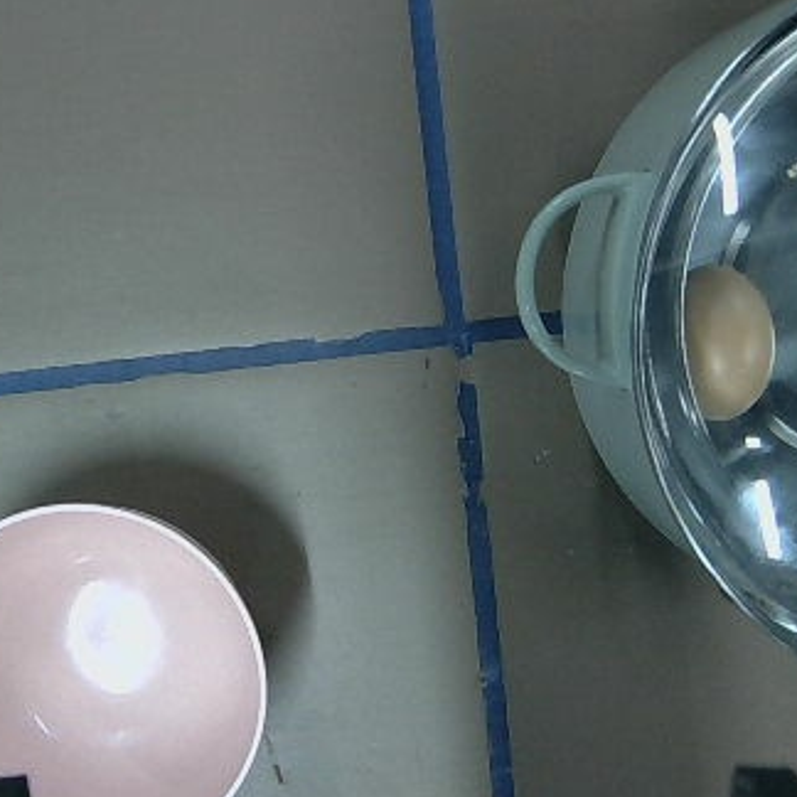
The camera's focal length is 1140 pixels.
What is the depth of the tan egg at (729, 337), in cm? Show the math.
Physical size ≈ 5.7 cm
Edge pixels: (729, 266), (729, 419)
Size in pixels = 419 - 266 = 153 px
Depth = focal length × physical size / size in pixels = 1140 × 5.7 / 153 = 42.5 cm
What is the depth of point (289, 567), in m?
0.521
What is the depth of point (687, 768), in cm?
51.8
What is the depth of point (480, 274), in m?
0.504
